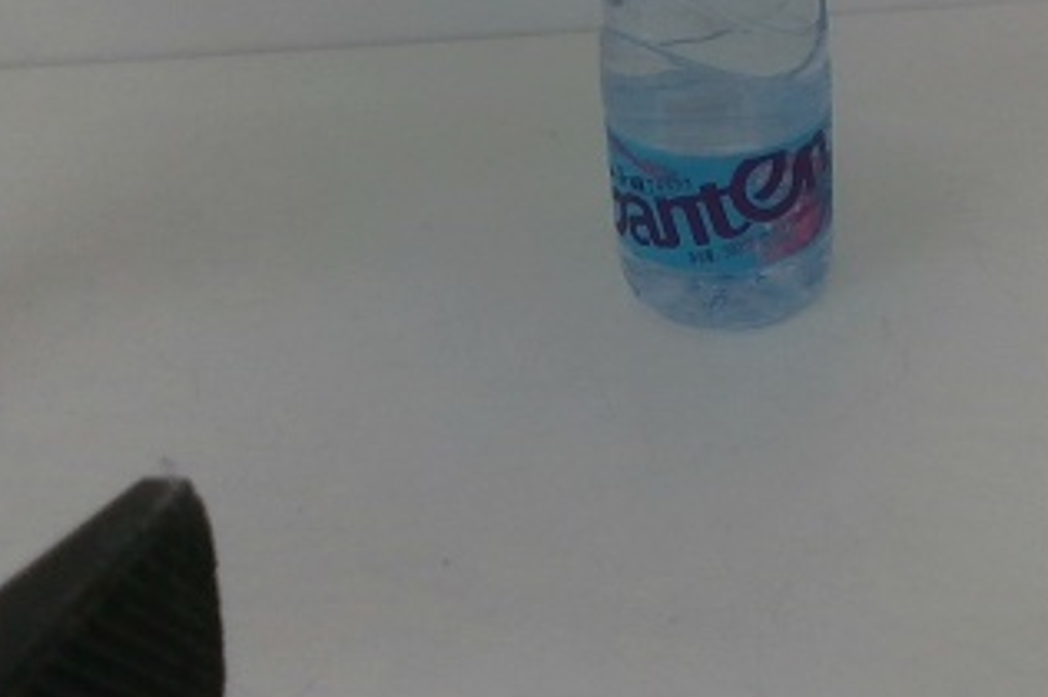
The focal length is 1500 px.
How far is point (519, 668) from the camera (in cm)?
33.5
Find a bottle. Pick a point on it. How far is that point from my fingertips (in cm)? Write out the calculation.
Where the fingertips would meet: pixel (676, 589), depth ≈ 11.9 cm
Bottle: pixel (714, 11), depth ≈ 39.0 cm
Forward = object depth - fingertip depth = 39.0 - 11.9 = 27.1 cm
Right of the fingertips ≈ 2.5 cm
Down from the fingertips ≈ -7.8 cm
Straight-line distance = √(forward² + right² + down²) = √(27.1² + 2.5² + (-7.8)²) = 28.3 cm
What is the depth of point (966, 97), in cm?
56.3
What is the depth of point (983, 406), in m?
0.40
